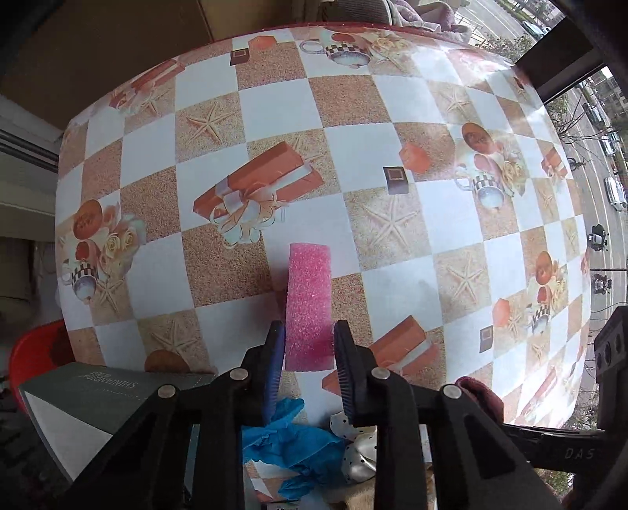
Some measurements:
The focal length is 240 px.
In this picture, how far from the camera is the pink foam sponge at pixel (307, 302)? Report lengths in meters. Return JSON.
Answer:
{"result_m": 0.131}
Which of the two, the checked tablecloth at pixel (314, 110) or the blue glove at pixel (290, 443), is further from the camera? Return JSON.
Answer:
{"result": "checked tablecloth"}
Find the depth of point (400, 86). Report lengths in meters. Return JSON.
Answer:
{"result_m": 0.181}
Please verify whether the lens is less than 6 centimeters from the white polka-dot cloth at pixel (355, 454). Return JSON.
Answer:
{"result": false}
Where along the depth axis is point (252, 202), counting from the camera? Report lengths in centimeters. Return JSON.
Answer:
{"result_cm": 17.7}
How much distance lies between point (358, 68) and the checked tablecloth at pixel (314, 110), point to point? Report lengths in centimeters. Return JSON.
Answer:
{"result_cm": 7.9}
